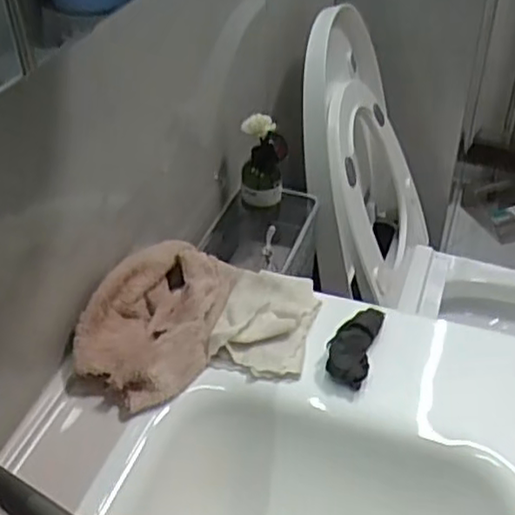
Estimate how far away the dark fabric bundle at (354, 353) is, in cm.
63.0
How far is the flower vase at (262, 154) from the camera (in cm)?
89.6
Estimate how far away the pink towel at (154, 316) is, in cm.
64.7
